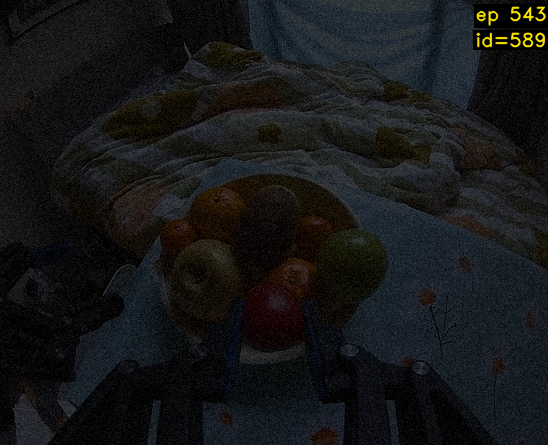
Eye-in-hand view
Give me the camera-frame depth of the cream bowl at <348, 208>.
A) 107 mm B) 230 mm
B)
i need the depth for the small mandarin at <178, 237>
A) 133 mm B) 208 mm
B)
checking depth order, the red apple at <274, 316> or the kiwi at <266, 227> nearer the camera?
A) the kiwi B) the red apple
B)
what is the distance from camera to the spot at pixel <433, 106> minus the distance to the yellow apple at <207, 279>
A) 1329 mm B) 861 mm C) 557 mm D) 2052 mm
C)
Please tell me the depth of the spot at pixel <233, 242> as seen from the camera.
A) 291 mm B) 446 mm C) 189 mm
C)
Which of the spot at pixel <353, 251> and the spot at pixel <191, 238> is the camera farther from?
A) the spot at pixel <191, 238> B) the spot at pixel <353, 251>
A)
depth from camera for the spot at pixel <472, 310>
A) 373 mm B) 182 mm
B)
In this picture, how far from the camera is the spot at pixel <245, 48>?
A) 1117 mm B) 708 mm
A)
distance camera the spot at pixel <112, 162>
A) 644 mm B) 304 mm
A)
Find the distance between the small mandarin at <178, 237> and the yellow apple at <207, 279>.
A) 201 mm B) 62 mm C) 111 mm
B)
